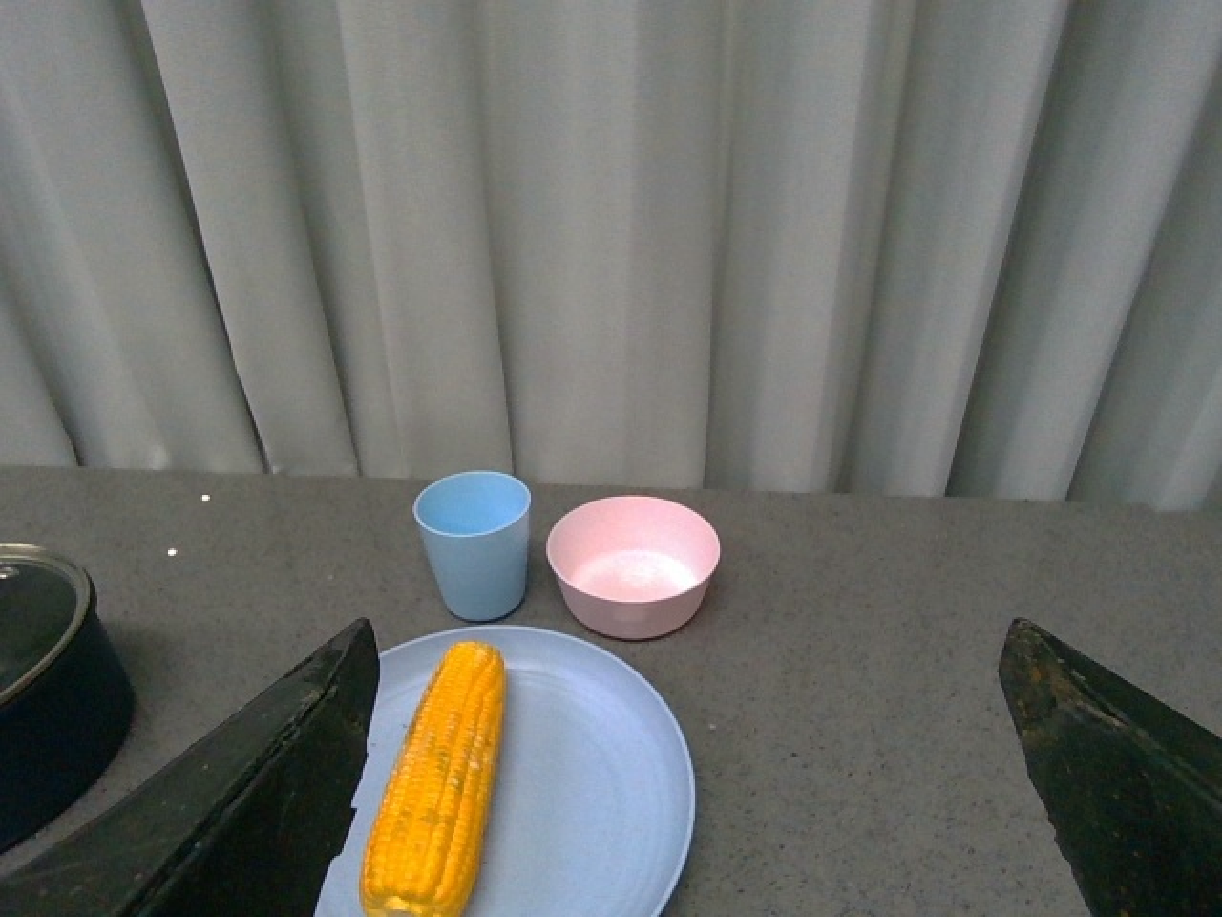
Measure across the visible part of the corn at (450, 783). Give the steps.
Real size ≈ 4.9 cm
Edge pixels: (392, 772), (491, 792)
Size in pixels = √((491 − 392)² + (792 − 772)²) = 101 px
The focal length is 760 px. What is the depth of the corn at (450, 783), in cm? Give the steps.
Distance from the camera = focal length × real size / size in pixels = 760 × 4.9 / 101 = 36.9 cm
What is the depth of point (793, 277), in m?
0.584
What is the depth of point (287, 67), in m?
0.535
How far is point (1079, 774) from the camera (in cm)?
8.5
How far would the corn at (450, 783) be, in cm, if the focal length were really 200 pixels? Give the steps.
Distance from the camera = focal length × real size / size in pixels = 200 × 4.9 / 101 = 9.7 cm
